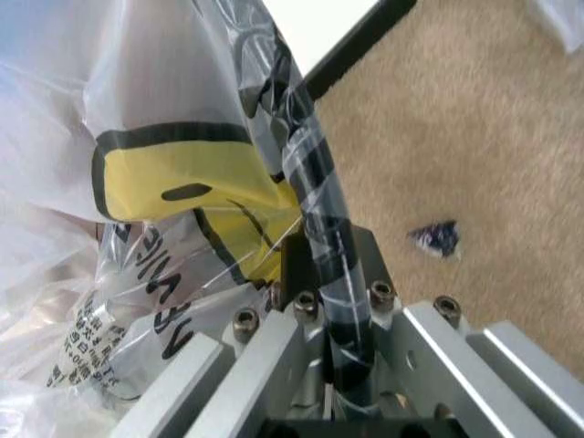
Q: Say the depth of point (211, 196).
A: 0.219 m
B: 0.115 m
A: B
Q: distance from point (362, 83) to point (176, 191)?
A: 0.768 m
B: 1.234 m
C: 0.477 m
D: 0.297 m
A: C
Q: How far off is point (362, 83) from whoever took this picture?
A: 0.244 m
B: 0.356 m
C: 0.520 m
A: C
Q: Given point (176, 191) and point (406, 221), return the one closer to the camera.
A: point (406, 221)
B: point (176, 191)
A: B
Q: Now find how far point (568, 46) is from point (211, 196).
A: 0.225 m
B: 0.333 m
C: 0.492 m
A: C
Q: which of point (351, 302) and point (544, 99) does the camera see from farther away
A: point (351, 302)
B: point (544, 99)
A: B
Q: What's the depth of point (568, 46) in this frame?
A: 0.374 m
B: 0.788 m
A: A
